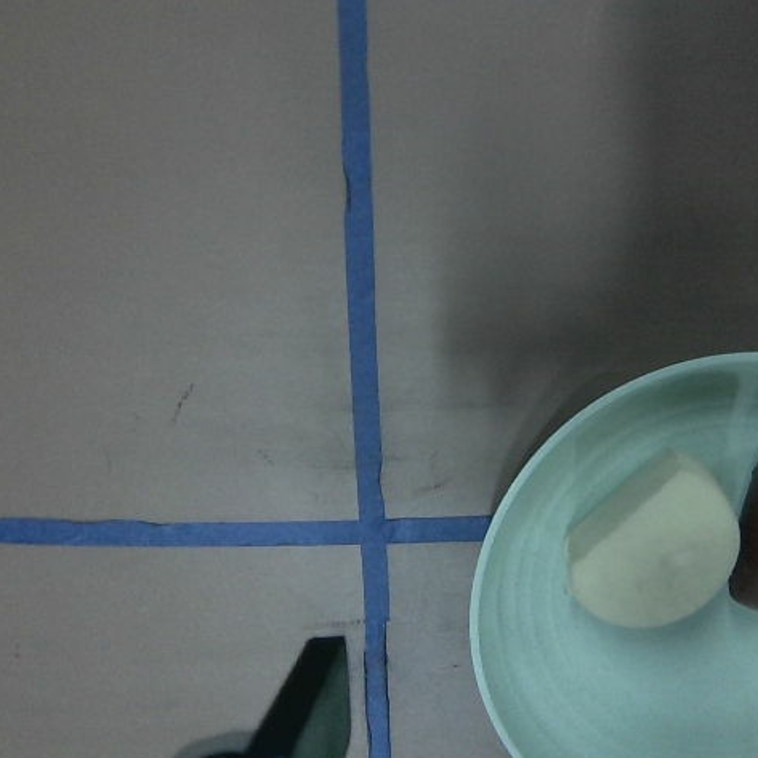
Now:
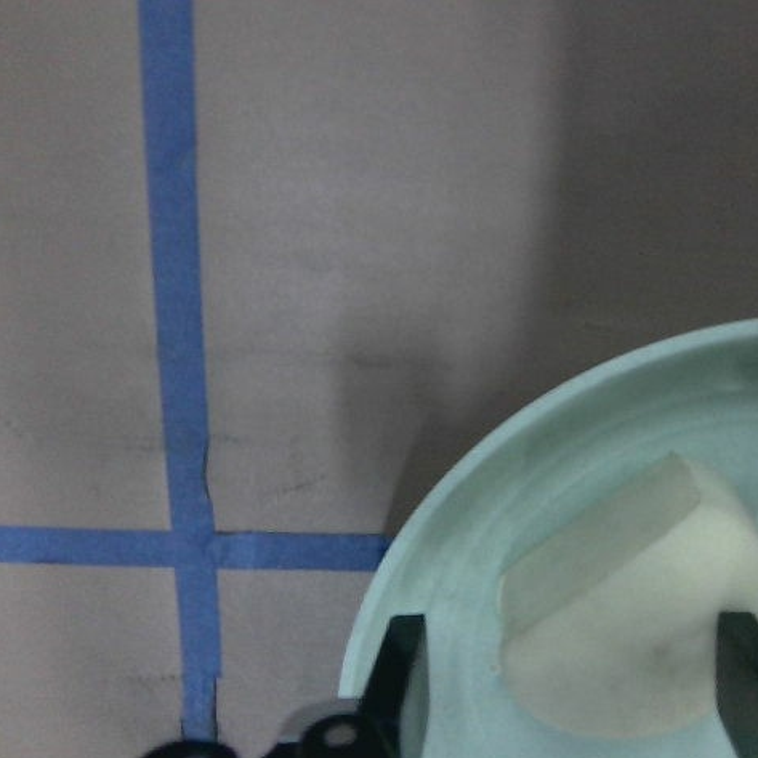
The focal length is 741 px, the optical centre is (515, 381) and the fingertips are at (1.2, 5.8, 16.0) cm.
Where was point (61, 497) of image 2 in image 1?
[294, 502]
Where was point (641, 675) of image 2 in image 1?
[655, 578]
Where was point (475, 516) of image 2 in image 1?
[546, 497]
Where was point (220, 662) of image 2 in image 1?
[389, 610]
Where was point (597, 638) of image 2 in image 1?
[627, 556]
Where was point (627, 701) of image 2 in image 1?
[648, 596]
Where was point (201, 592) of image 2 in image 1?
[377, 560]
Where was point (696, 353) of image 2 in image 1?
[672, 380]
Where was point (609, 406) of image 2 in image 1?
[623, 420]
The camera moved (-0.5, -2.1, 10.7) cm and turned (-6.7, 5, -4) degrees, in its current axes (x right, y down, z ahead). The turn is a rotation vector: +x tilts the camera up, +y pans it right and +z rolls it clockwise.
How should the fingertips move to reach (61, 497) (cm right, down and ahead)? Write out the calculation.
In image 1: (294, 502)
Lens distortion: small
Without the rotation = (294, 502) rotated by (6.7, -5, 4) degrees = (219, 398)
Disparity in x = 219 - 61 = 158 px
Pixels from centre = 219 - 515 = -296 px
Depth = (focal length * move right - pixels from centre * move ahead) / disparity = (741 * (-0.5) - (-296) * 10.7) / 158 = (-370.5 - (-3167.2)) / 158 = 2796.7 / 158 = 17.7 cm
Right of the camera = (x - centre x) * depth / focal length = (61 - 515) * 17.7 / 741 = -10.8 cm
Down from the camera = (y - centre y) * depth / focal length = (497 - 381) * 17.7 / 741 = 2.8 cm
Offset = (right, down, depth) - fingertips = (-10.8, 2.8, 17.7) - (1.2, 5.8, 16.0) = (-12.0, -3.0, 1.7) cm
Between the fingers? no
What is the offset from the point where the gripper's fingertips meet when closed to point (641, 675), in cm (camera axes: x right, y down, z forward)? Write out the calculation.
In image 1: (655, 578)
Lens distortion: small
Without the rotation = (655, 578) rotated by (6.7, -5, 4) degrees = (576, 493)
Disparity in y = 493 - 675 = -182 px
Pixels from centre = 493 - 381 = 112 px
Depth = (focal length * move down - pixels from centre * move ahead) / disparity = (741 * (-2.1) - 112 * 10.7) / (-182) = (-1556.1 - 1198.4) / (-182) = -2754.5 / (-182) = 15.1 cm
Right of the camera = (x - centre x) * depth / focal length = (641 - 515) * 15.1 / 741 = 2.6 cm
Down from the camera = (y - centre y) * depth / focal length = (675 - 381) * 15.1 / 741 = 6.0 cm
Offset = (right, down, depth) - fingertips = (2.6, 6.0, 15.1) - (1.2, 5.8, 16.0) = (1.4, 0.2, -0.9) cm
Between the fingers? yes
